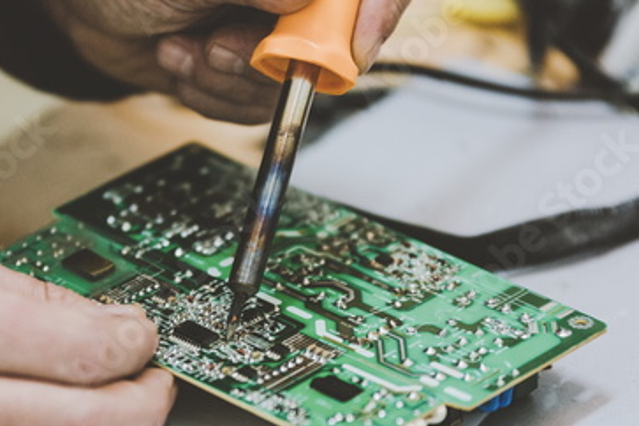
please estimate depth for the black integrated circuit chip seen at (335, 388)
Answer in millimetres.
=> It's roughly 509 mm from the lens.
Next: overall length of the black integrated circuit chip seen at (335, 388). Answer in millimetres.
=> About 15 mm.
